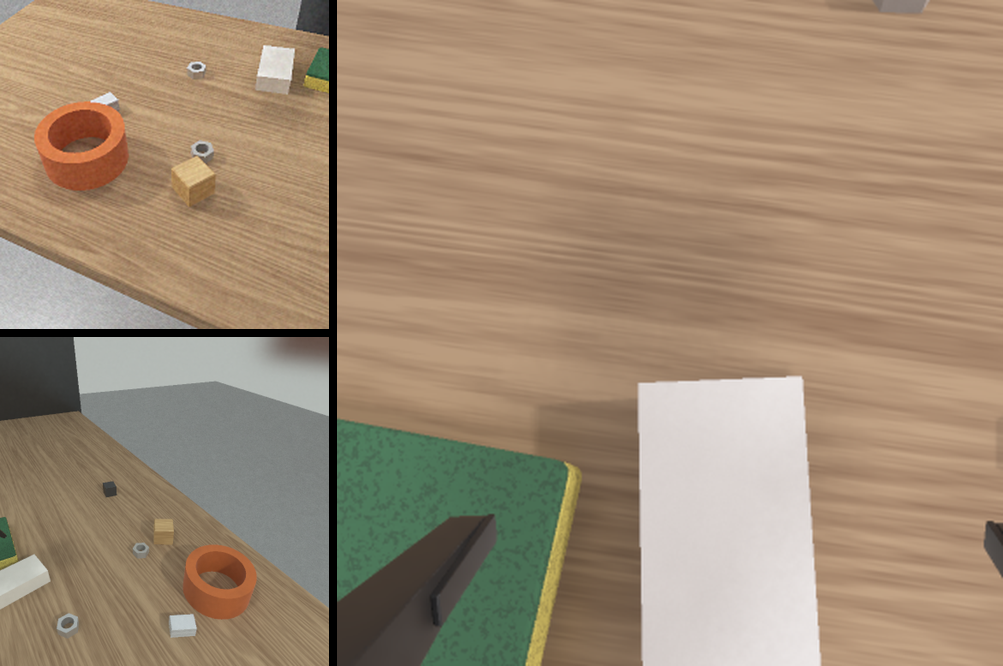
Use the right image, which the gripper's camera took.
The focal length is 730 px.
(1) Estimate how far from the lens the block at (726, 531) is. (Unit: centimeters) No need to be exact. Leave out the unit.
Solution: 20
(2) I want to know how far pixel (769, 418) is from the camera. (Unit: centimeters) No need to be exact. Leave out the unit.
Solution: 21
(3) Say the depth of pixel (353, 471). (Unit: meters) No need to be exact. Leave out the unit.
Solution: 0.21
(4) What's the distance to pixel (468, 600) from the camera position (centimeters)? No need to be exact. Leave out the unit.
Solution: 20
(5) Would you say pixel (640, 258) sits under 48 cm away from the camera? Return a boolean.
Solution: true
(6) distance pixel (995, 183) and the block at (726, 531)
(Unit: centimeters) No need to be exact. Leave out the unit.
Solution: 15
